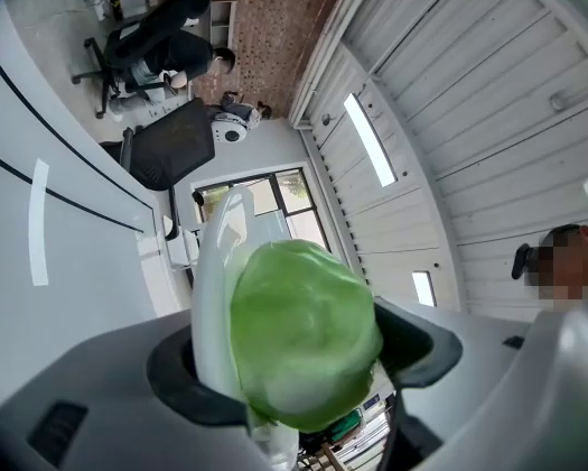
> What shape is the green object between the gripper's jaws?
It is roughly round, with a slightly lumpy outline.
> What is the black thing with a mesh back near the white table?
An office chair
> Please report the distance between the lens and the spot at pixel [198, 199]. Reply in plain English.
2.51 metres or so.
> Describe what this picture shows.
A gripper holds a lumpy green object beside a clear or whitish plastic piece in a bright room with office chairs, a brick wall and a white ceiling, with a few people around.
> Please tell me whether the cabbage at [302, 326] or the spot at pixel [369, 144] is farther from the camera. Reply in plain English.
The spot at pixel [369, 144], I'd say.
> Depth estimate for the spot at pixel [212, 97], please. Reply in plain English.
It's about 2.03 metres away.
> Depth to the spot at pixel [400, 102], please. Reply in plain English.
The depth is 1.31 metres.
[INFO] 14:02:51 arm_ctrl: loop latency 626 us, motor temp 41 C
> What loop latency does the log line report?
626 us
